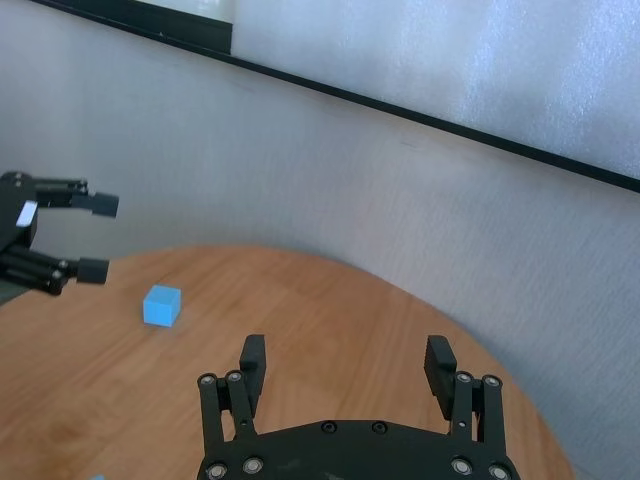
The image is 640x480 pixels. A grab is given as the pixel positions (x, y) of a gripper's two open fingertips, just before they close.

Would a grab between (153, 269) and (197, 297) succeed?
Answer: No

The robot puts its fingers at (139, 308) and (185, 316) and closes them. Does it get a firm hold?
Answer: Yes

